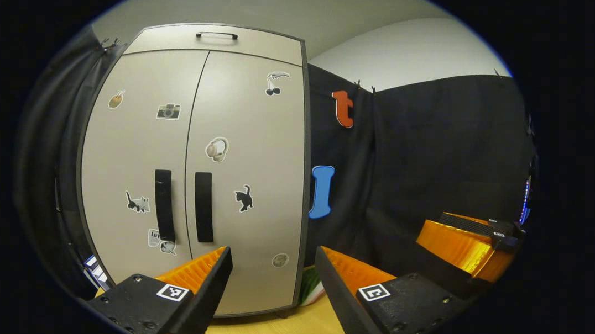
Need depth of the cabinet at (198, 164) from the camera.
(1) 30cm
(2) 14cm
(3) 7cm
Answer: (1)
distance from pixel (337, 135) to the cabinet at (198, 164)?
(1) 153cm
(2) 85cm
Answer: (2)
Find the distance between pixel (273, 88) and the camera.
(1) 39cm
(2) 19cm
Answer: (1)
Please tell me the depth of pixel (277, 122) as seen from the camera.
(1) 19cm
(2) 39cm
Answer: (2)
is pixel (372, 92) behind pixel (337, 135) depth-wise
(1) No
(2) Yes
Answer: (2)
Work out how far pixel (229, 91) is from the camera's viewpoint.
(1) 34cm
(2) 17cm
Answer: (1)
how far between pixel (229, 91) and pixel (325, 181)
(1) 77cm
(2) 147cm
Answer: (1)
